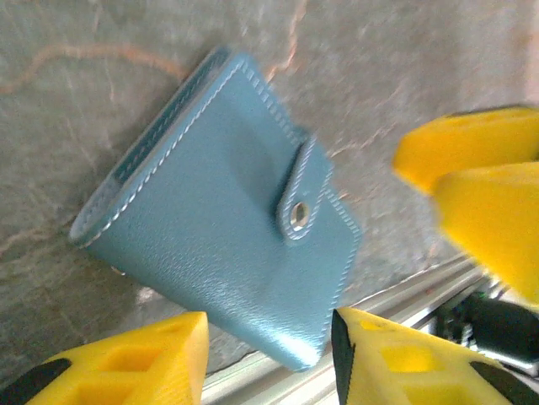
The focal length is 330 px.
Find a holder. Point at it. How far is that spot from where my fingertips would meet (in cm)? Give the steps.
Where the fingertips would meet: pixel (269, 326), depth ~ 9.4 cm
Holder: pixel (219, 211), depth ~ 10.1 cm
Ahead = object depth - fingertip depth = 10.1 - 9.4 = 0.7 cm
Right of the fingertips ~ -1.5 cm
Down from the fingertips ~ -3.2 cm
Distance = sqrt(ahead**2 + right**2 + down**2) = sqrt(0.7**2 + (-1.5)**2 + (-3.2)**2) = 3.6 cm
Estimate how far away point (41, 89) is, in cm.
8.1
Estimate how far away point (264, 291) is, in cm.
11.6
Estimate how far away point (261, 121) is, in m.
0.11
